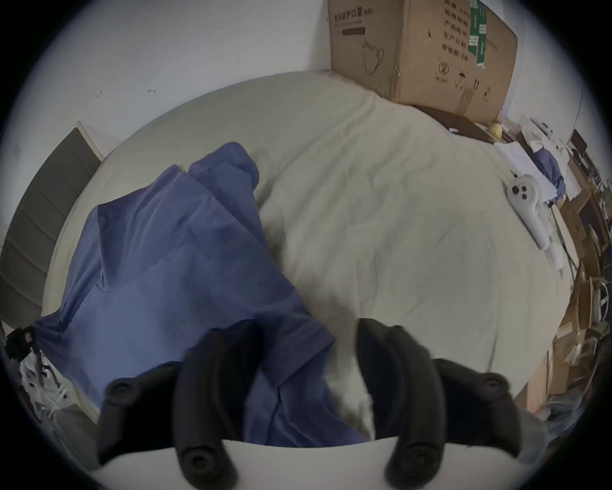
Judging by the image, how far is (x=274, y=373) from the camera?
96mm

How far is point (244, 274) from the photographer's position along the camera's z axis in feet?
0.429

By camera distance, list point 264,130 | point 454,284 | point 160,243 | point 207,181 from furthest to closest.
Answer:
1. point 264,130
2. point 207,181
3. point 160,243
4. point 454,284

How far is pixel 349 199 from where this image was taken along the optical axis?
0.555 feet

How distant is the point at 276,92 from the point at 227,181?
0.418 meters

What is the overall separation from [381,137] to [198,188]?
0.842 feet

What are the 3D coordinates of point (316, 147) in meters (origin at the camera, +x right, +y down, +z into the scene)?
(0.015, -0.129, 0.216)

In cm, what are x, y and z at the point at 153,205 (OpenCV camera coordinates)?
(-18.7, -4.9, 16.7)

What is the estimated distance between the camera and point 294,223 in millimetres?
160

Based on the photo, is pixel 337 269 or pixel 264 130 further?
pixel 264 130

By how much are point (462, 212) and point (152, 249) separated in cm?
34.2

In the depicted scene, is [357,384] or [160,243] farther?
[160,243]

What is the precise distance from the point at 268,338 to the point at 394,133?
0.321 metres

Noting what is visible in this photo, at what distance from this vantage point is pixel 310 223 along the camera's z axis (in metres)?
0.159

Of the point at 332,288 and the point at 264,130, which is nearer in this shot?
the point at 332,288

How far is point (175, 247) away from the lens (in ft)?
0.477

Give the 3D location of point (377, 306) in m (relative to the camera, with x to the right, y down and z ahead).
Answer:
(0.053, 0.044, 0.122)

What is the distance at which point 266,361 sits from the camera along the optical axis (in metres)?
0.101

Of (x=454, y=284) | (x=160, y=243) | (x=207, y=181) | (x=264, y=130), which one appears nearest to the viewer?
(x=454, y=284)

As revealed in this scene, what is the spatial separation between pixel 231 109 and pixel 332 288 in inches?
18.76

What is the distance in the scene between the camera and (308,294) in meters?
0.130

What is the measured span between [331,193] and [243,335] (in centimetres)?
14.7

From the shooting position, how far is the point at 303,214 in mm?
164
